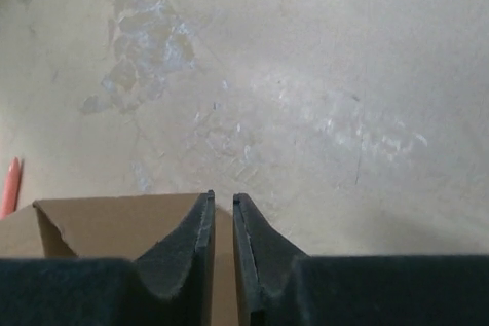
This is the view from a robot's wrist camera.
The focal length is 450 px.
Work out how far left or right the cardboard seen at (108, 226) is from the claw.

4.6 cm to the left.

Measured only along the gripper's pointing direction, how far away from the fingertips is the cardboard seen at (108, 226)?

1.7 cm.

